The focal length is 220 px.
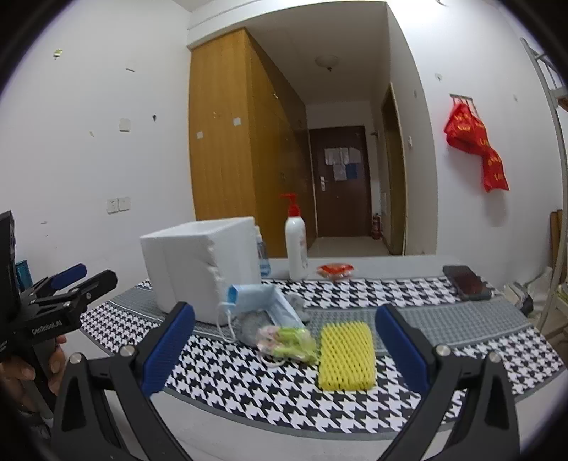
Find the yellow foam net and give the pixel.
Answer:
(346, 356)

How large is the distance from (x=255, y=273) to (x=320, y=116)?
13.025 feet

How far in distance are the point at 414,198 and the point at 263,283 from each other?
5.516 feet

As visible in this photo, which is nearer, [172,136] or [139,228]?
[139,228]

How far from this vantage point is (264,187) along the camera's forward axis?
69.09 inches

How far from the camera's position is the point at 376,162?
11.325 feet

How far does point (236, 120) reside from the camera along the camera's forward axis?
1.458 m

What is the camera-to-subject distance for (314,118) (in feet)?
11.733

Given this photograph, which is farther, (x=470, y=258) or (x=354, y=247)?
(x=354, y=247)

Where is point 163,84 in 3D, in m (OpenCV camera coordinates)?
(-0.970, -1.264, 1.195)

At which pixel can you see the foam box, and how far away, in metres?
(202,266), 0.317 metres

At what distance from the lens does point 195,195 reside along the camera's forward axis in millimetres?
1730

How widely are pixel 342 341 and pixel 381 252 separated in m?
2.950

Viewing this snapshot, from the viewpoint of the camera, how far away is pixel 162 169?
136.2cm

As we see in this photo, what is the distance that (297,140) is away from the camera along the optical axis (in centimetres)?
288.6

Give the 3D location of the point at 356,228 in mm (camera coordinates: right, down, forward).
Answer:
(1320, -233, 3855)

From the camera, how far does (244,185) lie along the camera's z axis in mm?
1576

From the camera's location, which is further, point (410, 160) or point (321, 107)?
point (321, 107)

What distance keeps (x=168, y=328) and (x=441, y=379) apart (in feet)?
0.359
